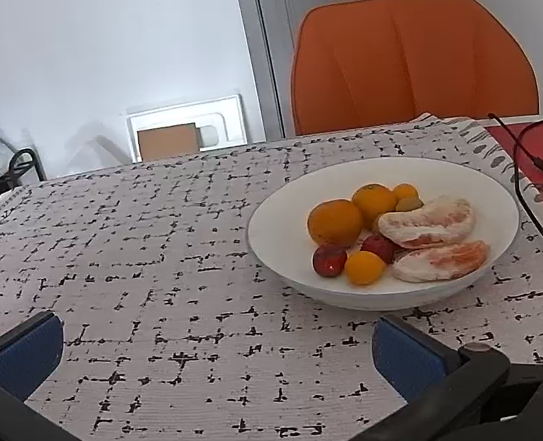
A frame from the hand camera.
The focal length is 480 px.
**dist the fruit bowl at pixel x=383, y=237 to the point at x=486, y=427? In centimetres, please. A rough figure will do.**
29

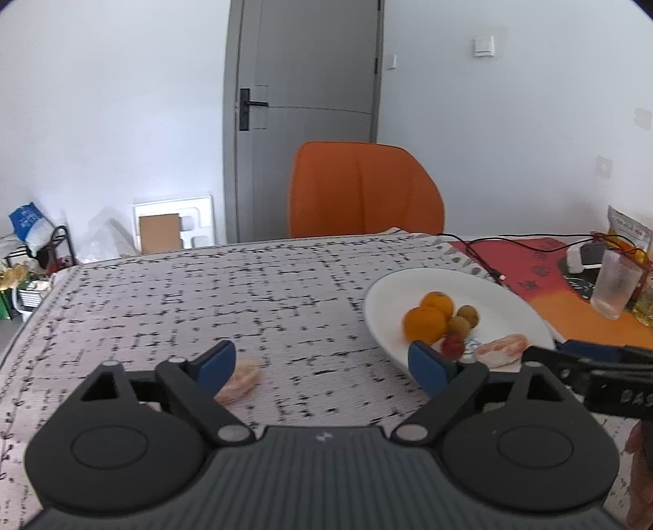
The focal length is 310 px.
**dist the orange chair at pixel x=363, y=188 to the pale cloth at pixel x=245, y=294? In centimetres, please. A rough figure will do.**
56

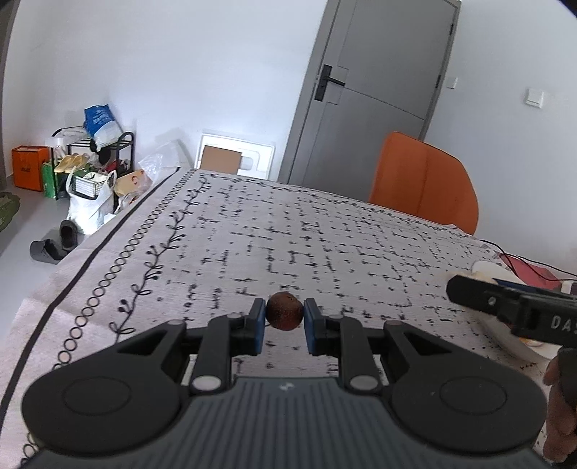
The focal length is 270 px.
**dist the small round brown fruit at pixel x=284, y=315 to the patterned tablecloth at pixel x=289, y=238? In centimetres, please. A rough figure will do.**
18

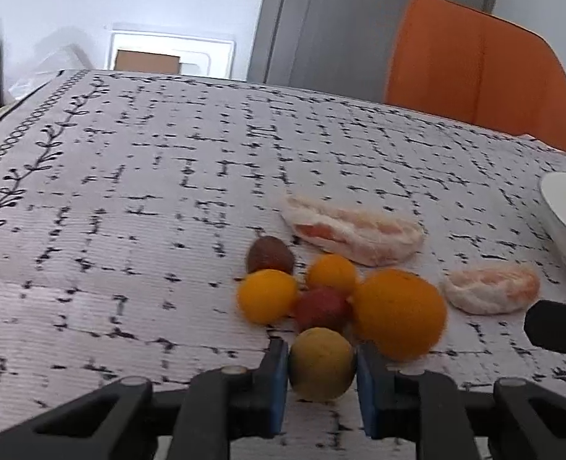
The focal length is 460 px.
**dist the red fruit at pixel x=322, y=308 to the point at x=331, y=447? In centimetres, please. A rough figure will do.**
6

